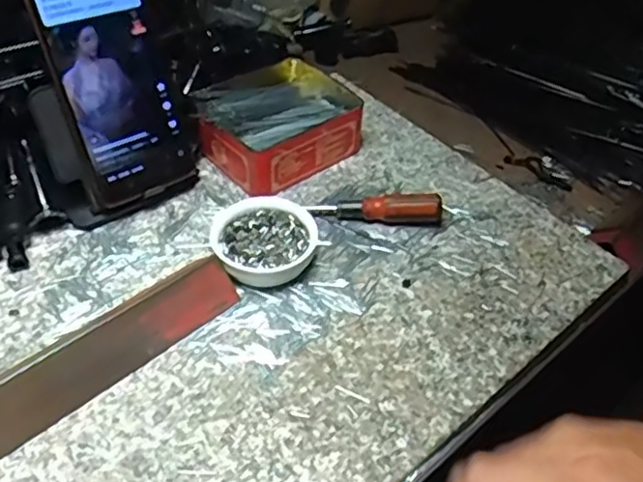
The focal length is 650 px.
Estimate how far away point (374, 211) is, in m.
0.499
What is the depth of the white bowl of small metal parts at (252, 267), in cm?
46.2
